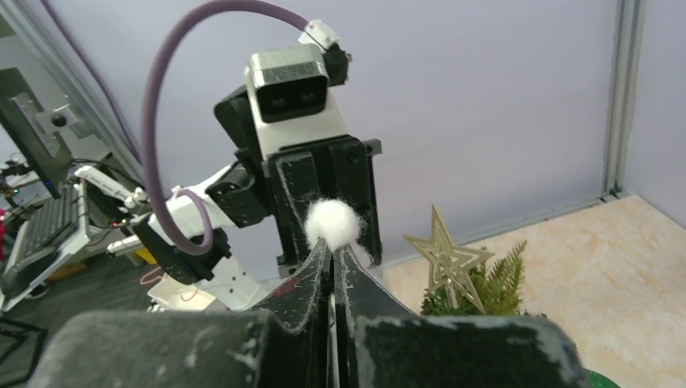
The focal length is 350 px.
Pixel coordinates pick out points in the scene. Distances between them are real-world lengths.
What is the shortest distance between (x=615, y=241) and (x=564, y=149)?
226 millimetres

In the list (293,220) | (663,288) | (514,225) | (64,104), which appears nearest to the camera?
(293,220)

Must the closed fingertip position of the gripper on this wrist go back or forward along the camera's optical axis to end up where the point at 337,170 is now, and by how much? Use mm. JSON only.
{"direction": "forward", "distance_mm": 70}

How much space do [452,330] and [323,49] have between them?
206 millimetres

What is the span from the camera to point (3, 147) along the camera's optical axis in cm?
241.5

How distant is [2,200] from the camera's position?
2.174m

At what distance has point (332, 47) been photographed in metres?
0.212

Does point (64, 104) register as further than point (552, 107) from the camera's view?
No

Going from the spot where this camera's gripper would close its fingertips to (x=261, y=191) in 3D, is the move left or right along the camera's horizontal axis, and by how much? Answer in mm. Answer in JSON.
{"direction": "left", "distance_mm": 74}

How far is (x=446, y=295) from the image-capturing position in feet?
1.016

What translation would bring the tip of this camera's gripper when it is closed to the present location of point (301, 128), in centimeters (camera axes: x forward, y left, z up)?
(7.8, 2.3, 6.5)

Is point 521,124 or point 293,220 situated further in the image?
point 521,124

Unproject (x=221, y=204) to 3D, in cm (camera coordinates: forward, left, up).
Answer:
(36.3, 12.7, -0.8)

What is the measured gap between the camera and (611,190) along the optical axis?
85.2 centimetres

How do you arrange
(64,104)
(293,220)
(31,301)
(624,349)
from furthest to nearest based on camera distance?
(31,301), (64,104), (624,349), (293,220)

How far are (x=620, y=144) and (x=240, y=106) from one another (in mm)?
868

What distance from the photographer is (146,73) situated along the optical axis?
2.149 feet

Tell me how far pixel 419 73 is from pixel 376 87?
3.46 inches

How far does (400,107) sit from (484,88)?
175 millimetres

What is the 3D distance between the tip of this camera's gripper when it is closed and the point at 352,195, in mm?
77

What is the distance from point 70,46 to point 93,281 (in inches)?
111.63

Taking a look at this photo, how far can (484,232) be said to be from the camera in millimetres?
890

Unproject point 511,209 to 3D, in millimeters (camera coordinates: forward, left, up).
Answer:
(890, -430, -34)

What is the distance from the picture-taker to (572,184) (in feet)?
2.818

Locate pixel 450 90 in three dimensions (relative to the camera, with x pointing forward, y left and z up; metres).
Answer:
(0.709, -0.217, 0.214)

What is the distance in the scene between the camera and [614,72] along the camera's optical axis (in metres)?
0.701

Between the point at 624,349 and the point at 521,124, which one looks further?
the point at 521,124
